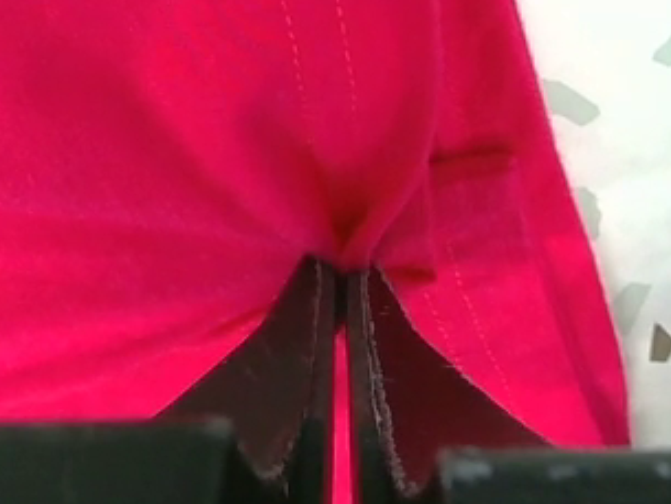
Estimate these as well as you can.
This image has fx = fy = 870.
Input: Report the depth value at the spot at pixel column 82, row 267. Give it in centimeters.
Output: Approximately 15.2 cm
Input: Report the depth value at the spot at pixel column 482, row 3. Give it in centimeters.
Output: Approximately 12.8 cm
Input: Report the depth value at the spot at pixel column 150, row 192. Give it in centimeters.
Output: Approximately 14.4 cm
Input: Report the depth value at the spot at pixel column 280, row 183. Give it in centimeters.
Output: Approximately 14.4 cm
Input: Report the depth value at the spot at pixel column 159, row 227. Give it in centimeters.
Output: Approximately 14.9 cm
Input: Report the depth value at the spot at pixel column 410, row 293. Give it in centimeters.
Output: Approximately 16.1 cm
